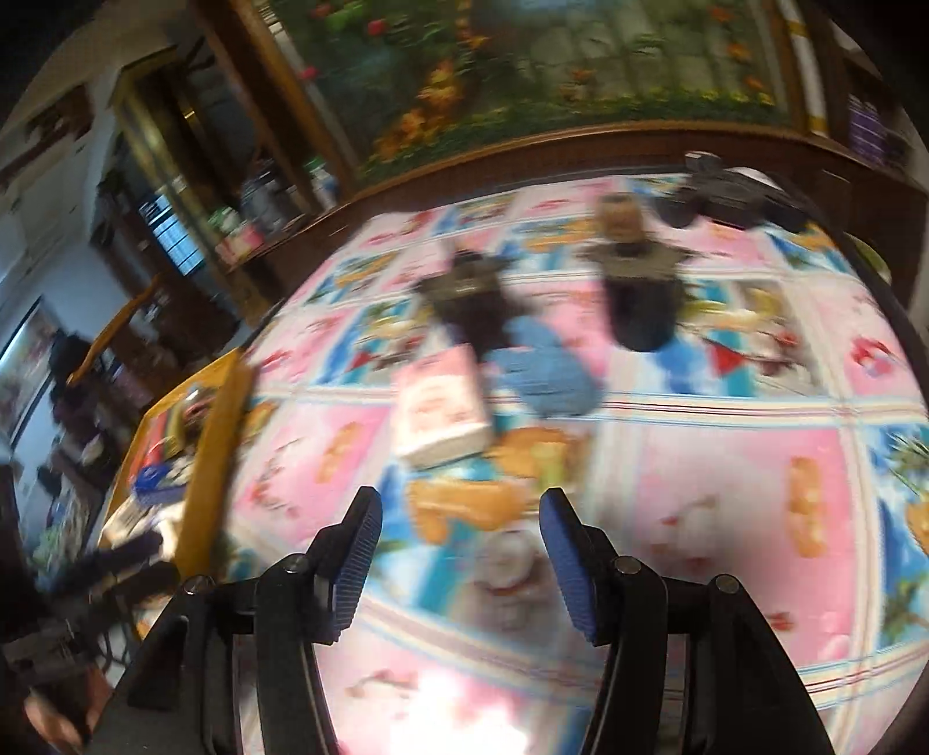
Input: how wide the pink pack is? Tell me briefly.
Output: Edge to edge, the pink pack spans 2.3 in.
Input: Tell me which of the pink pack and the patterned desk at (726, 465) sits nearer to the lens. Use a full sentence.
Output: Between the patterned desk and the pink pack, the nearer to the camera turns out to be the patterned desk.
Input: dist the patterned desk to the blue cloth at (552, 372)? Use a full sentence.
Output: Between the patterned desk and the blue cloth, the distance is 4.2 in.
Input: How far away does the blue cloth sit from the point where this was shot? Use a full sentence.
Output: The distance from the camera to the blue cloth is 7.0 in.
